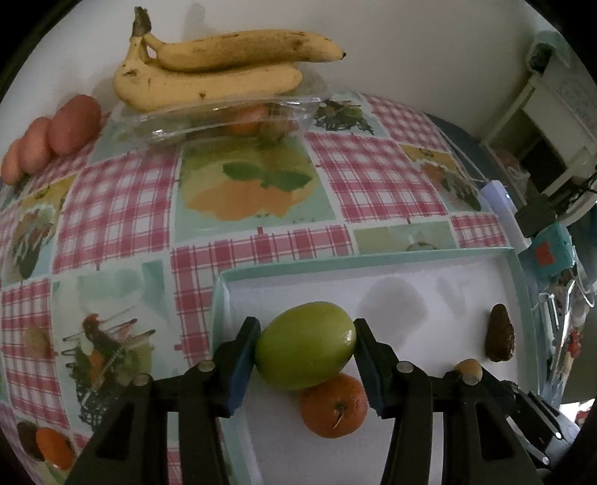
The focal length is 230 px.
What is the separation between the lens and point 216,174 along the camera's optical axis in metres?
0.165

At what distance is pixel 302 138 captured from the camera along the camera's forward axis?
20.6 cm

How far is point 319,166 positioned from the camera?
189 millimetres

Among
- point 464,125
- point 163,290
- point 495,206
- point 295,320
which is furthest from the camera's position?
point 464,125

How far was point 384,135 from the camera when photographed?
247 millimetres

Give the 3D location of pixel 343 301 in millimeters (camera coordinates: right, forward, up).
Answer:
(26, 145, -25)

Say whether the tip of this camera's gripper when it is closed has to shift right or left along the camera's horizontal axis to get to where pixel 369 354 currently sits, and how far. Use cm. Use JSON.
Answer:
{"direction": "right", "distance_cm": 2.8}

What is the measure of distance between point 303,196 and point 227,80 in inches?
4.52

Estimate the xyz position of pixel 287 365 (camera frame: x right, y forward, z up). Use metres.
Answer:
(-0.007, 0.091, -0.044)

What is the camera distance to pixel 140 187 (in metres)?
0.146

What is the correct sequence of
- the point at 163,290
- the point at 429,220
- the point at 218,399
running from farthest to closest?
the point at 429,220 > the point at 163,290 > the point at 218,399

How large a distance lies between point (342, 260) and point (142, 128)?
188 mm

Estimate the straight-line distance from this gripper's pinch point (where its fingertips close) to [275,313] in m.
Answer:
0.017

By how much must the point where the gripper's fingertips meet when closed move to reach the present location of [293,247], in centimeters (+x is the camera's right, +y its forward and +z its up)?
(-0.5, 2.0, 4.4)

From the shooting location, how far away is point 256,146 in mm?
187

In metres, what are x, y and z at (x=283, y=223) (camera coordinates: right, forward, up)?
(-0.013, 0.156, 0.027)

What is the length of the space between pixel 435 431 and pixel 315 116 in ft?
1.107

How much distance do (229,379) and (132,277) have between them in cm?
10.5

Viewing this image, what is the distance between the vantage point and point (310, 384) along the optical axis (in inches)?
3.76

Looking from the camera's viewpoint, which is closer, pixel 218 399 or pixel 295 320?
pixel 218 399

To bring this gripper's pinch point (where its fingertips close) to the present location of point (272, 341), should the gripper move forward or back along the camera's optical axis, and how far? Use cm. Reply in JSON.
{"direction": "back", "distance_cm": 3.6}

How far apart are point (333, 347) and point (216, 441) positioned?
61 mm

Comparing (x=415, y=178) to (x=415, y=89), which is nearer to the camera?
(x=415, y=178)

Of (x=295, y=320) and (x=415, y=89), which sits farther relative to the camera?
(x=415, y=89)

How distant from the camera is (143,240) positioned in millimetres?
131

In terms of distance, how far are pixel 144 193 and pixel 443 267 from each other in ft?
0.841

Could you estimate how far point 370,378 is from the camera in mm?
80
